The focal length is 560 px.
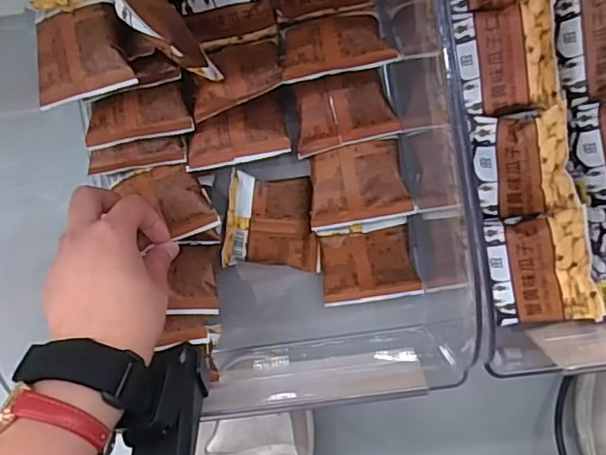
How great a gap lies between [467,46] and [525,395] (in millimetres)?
252

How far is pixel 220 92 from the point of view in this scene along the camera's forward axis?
356 mm

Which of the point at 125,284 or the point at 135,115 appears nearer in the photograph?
the point at 125,284

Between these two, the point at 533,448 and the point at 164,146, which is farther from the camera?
the point at 533,448

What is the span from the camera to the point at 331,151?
0.38 meters

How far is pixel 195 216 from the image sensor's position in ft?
1.24

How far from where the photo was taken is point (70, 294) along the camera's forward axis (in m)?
0.29

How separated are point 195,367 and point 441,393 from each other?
0.19m

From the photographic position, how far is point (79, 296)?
292 mm

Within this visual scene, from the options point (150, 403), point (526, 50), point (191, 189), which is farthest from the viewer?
point (191, 189)

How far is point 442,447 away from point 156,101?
0.32 m

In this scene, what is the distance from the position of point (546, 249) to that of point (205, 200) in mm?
216

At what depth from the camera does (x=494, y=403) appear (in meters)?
0.42

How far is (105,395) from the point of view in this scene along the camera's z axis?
0.27 metres

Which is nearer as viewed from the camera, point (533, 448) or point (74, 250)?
point (74, 250)

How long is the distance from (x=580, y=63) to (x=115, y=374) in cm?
31.7

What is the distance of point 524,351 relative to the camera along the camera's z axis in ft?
1.20

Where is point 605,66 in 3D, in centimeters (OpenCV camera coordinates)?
(17.5, -9.3, 33.8)

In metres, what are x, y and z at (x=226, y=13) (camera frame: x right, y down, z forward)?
(-0.049, -0.137, 0.358)

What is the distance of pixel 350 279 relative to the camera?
0.40m

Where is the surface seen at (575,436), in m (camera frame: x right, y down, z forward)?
(0.195, 0.150, 0.417)

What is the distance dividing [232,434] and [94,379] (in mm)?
158

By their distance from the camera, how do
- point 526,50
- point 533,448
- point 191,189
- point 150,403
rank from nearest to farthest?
point 150,403
point 526,50
point 191,189
point 533,448
